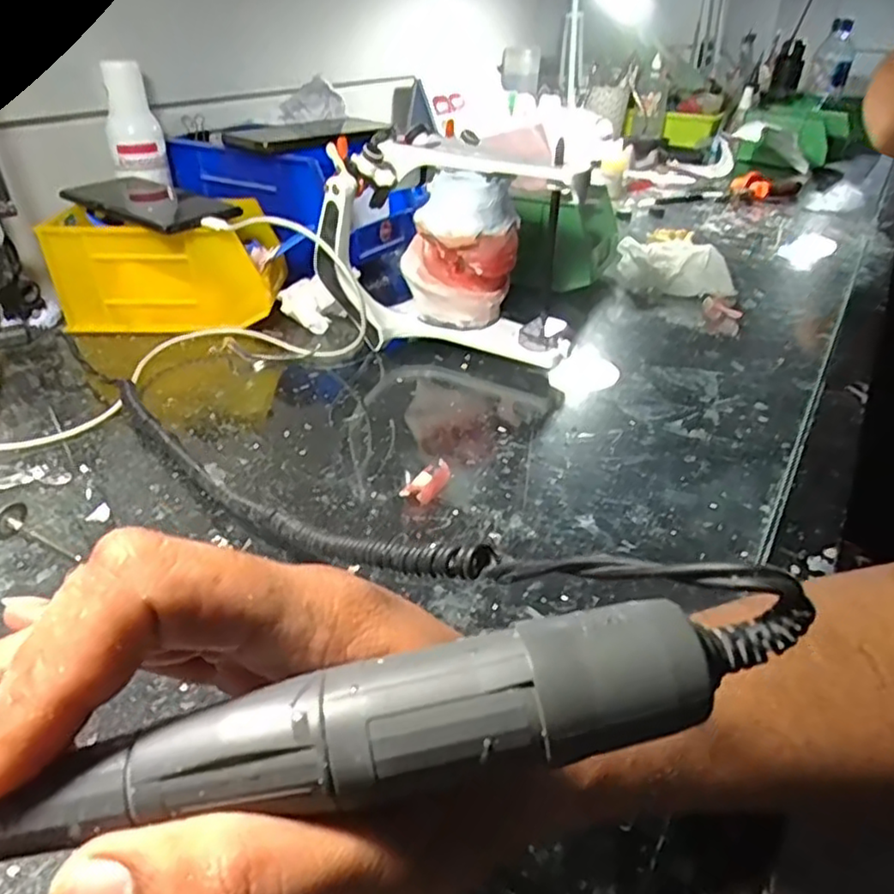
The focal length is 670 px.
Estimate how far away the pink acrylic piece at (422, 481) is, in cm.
38.1
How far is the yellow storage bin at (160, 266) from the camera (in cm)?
57.3
